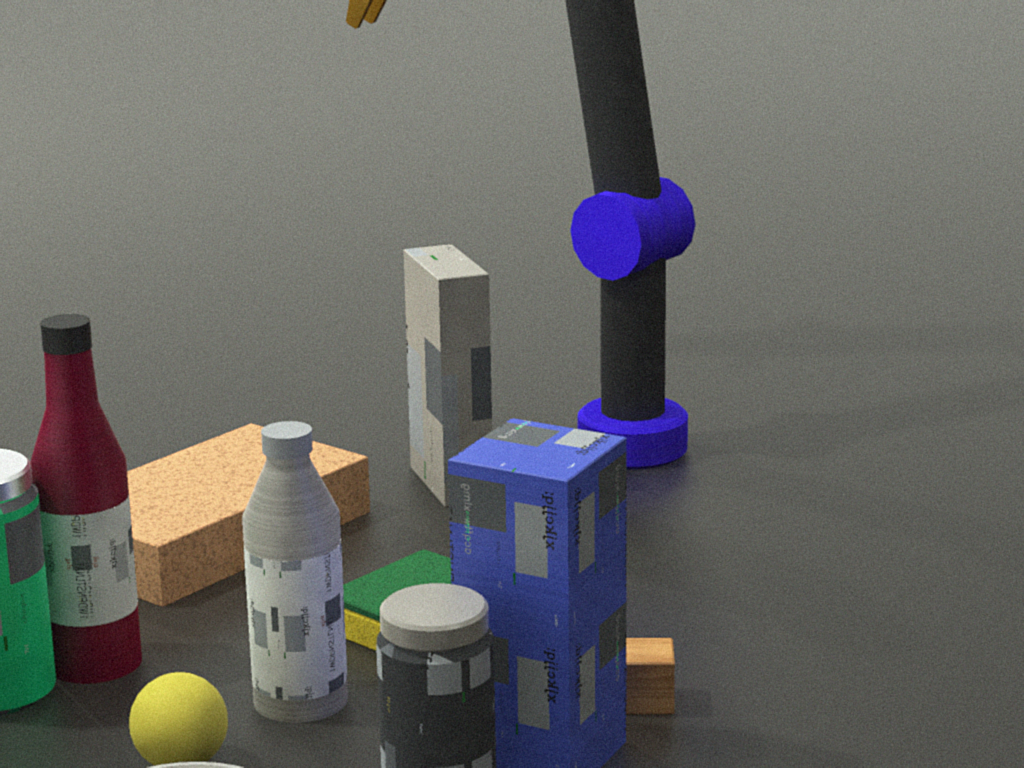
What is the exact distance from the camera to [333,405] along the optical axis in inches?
72.84

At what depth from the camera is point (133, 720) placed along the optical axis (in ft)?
4.045

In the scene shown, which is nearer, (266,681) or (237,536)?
(266,681)

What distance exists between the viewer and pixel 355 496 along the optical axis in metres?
1.602

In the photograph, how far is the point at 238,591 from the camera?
4.882 ft

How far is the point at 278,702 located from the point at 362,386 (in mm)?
623

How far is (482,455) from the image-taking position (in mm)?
1187

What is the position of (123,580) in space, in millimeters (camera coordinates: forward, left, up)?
(1351, 244, -124)

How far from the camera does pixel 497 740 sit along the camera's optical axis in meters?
1.225

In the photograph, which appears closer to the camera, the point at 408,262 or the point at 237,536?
the point at 237,536

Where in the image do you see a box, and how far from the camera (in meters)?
[548, 585], 1.176 meters

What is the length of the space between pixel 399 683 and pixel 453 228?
131.3cm

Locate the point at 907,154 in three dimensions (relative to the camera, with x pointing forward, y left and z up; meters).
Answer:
(2.714, -0.500, 0.290)

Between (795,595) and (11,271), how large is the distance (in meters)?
1.109

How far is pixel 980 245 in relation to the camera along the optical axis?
230.3 centimetres

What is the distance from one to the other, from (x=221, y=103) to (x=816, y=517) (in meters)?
1.701

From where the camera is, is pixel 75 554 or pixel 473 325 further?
pixel 473 325

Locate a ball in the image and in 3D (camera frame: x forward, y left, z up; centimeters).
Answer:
(178, 720), at (122.1, 19.0, -19.1)

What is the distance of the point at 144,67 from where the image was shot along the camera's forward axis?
336.5 centimetres
